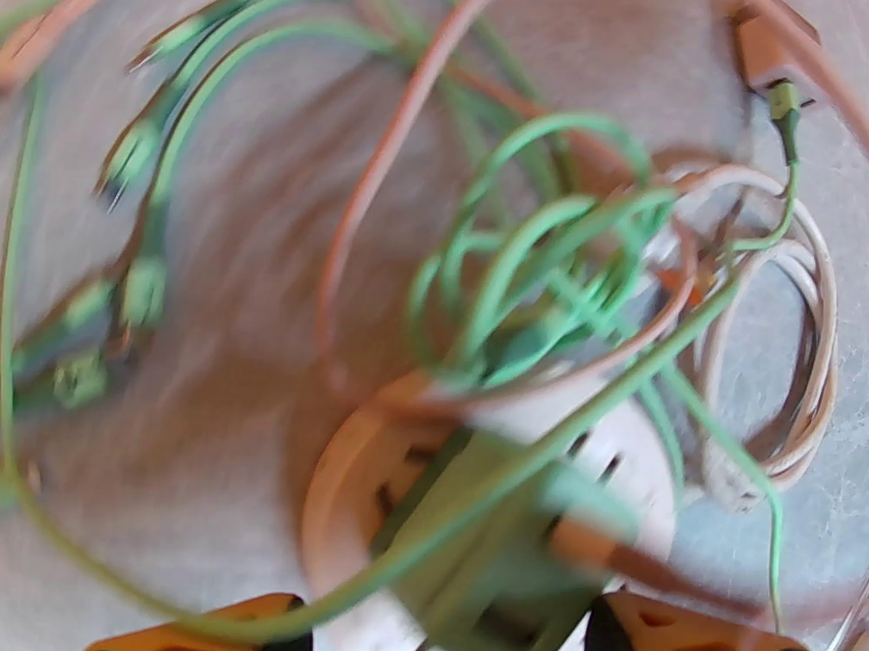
Looking from the camera, on which side of the square green plug seen at 479,553 would you fail to find the round white socket seen at 337,527, left or right?
Right.
Reading this photo left to right like a line of text, which comes first, the square green plug seen at 479,553 or the round white socket seen at 337,527?
The round white socket.
Suppose you skip the square green plug seen at 479,553 except when it is farther from the camera than the round white socket seen at 337,527. Do you skip the square green plug seen at 479,553?
Yes.
If the two objects were actually the same size, which would look bigger in the image, the square green plug seen at 479,553 or the round white socket seen at 337,527?
The square green plug.
